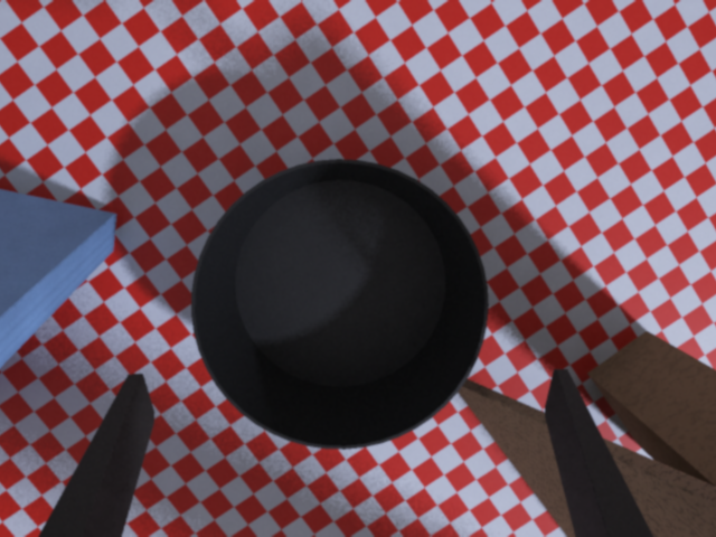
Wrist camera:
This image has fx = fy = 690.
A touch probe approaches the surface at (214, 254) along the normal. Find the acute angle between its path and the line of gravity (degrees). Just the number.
80

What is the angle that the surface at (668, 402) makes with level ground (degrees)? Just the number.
90

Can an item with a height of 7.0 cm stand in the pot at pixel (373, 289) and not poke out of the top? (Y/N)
N.

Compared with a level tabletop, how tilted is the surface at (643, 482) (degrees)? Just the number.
76

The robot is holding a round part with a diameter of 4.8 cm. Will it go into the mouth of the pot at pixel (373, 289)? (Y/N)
Y.

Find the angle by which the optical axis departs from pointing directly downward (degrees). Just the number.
9

